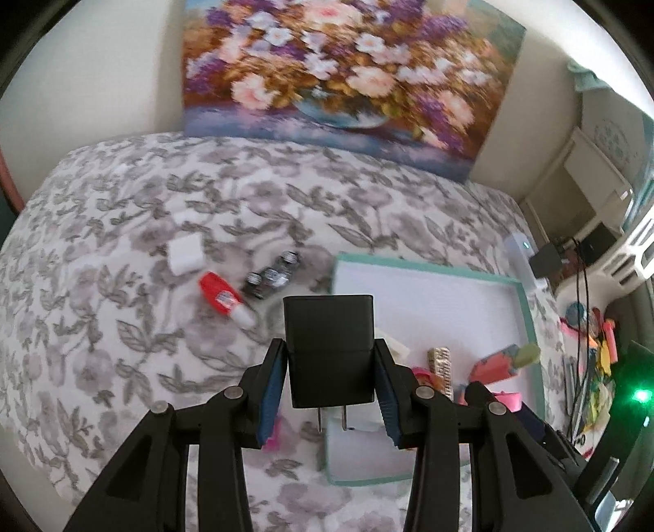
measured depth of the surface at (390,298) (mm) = 283
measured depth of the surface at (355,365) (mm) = 104
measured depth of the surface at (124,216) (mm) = 285
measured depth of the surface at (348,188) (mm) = 368
